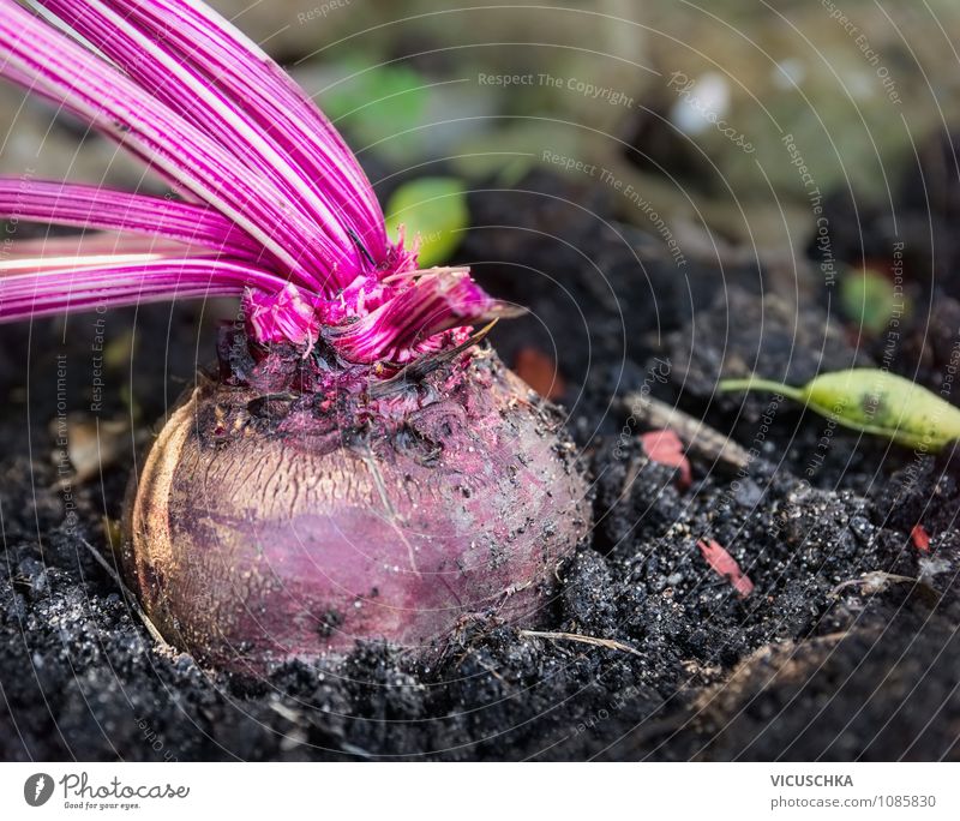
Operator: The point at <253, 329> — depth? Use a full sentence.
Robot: Relative to the camera, the point at <253, 329> sits at a depth of 25.9 centimetres.
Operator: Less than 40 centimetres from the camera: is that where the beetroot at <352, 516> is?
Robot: yep
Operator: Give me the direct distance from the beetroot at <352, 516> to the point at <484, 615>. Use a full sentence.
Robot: Measured in 3D, the distance from the beetroot at <352, 516> to the point at <484, 615> is 3.0 centimetres.
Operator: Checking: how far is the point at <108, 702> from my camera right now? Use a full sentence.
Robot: Measured from the camera, the point at <108, 702> is 24.7 centimetres away.
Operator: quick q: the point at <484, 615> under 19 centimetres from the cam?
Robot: nope
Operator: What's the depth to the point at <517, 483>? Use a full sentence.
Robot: The camera is separated from the point at <517, 483> by 26.0 centimetres.
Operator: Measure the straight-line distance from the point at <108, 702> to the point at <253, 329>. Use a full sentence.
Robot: The direct distance between the point at <108, 702> and the point at <253, 329> works out to 6.9 centimetres.
